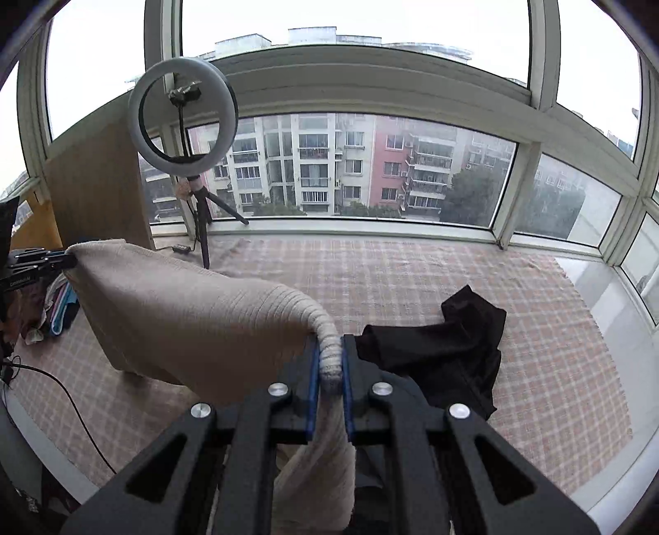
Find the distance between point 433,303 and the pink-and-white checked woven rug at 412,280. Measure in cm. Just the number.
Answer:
7.4
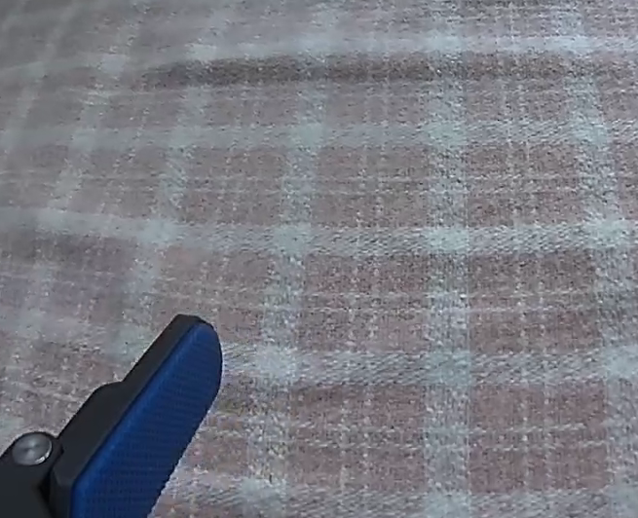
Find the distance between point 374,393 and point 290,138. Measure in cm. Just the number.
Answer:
9.1
